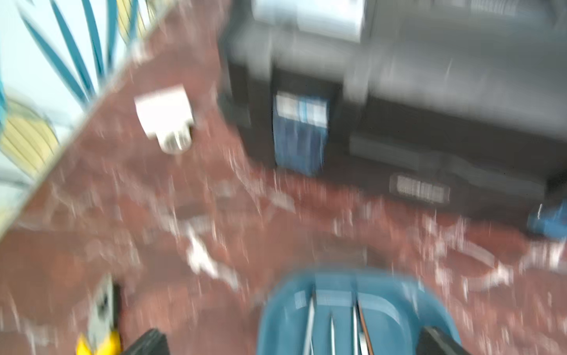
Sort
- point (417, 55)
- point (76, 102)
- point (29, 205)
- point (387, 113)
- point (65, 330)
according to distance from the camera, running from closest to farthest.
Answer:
point (417, 55) < point (387, 113) < point (65, 330) < point (29, 205) < point (76, 102)

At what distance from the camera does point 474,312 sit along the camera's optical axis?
0.889 feet

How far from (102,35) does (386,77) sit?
47.6 centimetres

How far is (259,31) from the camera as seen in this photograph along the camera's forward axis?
0.193m

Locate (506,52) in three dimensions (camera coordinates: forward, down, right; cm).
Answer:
(17.7, -7.9, 15.2)

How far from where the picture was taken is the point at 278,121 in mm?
226

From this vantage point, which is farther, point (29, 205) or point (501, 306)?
point (29, 205)

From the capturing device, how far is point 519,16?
19.1 centimetres

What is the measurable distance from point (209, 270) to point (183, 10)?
0.424 m

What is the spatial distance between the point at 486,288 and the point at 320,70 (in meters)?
0.288

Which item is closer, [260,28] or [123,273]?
[260,28]

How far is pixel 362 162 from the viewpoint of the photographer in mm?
253

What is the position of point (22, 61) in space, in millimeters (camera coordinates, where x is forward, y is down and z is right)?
(351, -137, -332)

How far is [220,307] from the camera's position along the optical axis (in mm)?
274

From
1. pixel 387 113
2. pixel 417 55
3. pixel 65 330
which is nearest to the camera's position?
pixel 417 55

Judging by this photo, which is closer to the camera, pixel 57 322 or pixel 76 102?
pixel 57 322

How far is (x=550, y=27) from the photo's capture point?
0.609 feet

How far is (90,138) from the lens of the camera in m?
0.364

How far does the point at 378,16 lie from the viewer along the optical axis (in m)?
0.191

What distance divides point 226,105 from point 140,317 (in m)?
0.219

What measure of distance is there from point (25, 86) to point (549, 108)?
54.6cm

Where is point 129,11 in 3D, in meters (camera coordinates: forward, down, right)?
(0.492, -0.276, -0.276)

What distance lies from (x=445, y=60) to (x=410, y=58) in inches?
0.90
